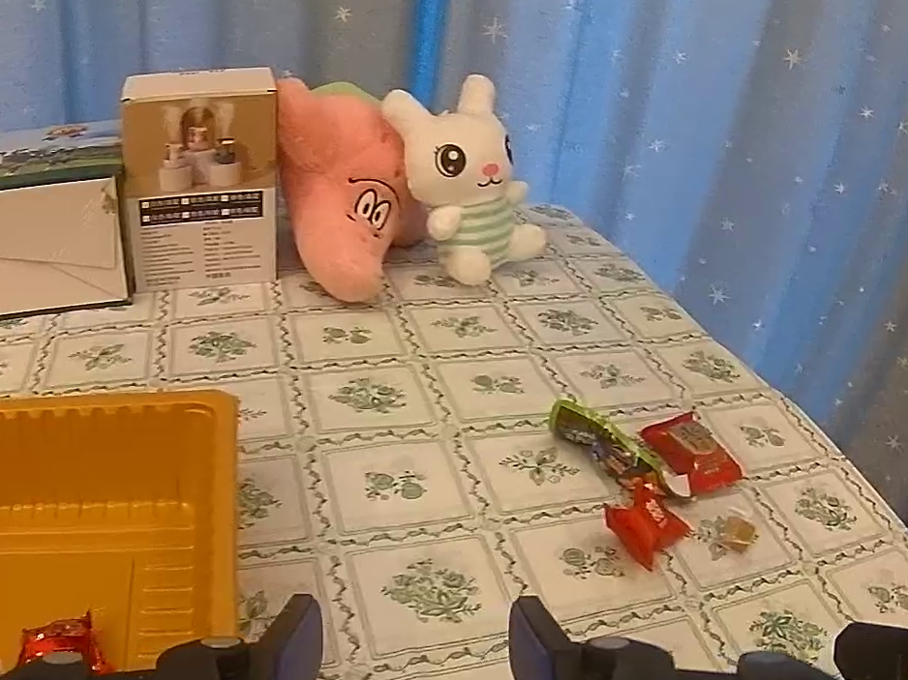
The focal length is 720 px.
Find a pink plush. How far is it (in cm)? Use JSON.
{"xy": [343, 158], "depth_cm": 62.3}
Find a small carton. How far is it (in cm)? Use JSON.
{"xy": [197, 135], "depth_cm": 55.2}
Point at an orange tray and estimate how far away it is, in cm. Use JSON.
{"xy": [10, 516], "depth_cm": 40.4}
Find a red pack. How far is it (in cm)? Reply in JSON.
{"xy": [681, 441], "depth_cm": 48.2}
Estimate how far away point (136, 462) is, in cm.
41.6
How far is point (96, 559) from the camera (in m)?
0.390
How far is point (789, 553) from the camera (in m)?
0.442
